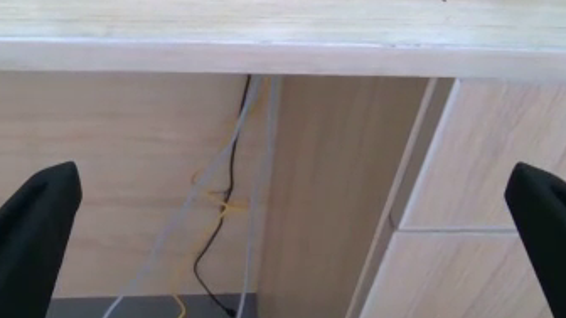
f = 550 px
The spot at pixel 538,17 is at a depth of 12.8 inches.
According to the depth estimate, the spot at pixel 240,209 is 40.8 inches from the camera.
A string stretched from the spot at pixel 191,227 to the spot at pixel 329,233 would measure 22.2 inches.
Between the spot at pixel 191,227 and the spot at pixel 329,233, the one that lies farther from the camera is the spot at pixel 191,227.
